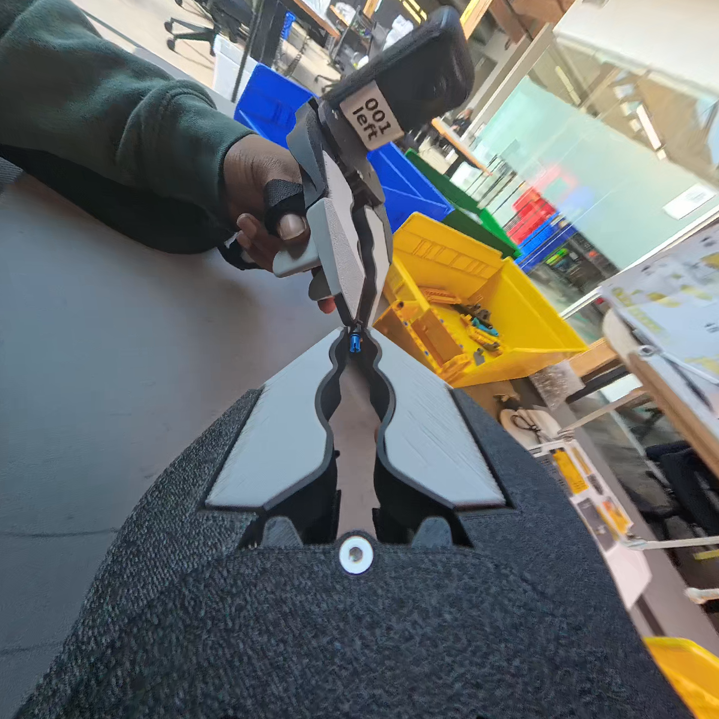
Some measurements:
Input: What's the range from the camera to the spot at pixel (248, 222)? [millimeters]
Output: Maybe 209 mm.
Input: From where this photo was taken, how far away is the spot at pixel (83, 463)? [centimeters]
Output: Estimated at 14.9 cm.
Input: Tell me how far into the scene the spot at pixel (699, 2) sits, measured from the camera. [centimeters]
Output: 302.5 cm, roughly.
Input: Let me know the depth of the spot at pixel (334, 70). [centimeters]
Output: Estimated at 432.2 cm.
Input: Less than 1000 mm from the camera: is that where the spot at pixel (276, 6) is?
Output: No.
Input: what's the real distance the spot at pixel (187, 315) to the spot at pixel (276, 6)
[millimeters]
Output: Looks like 2917 mm.
